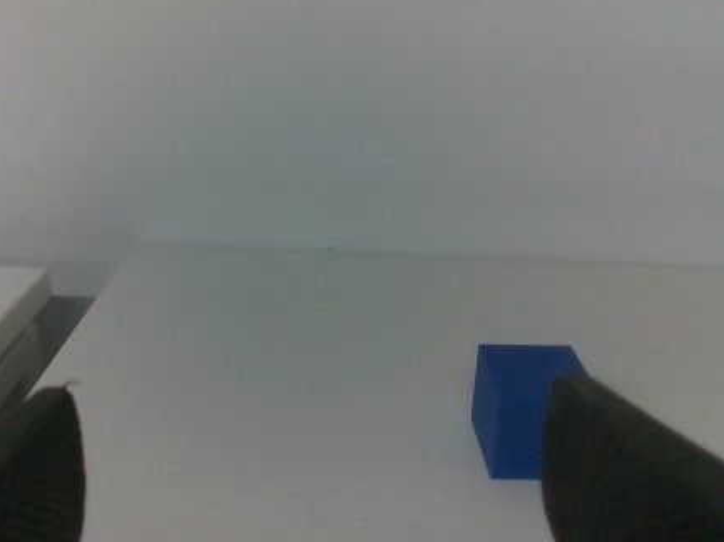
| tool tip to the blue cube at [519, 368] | 309 mm |
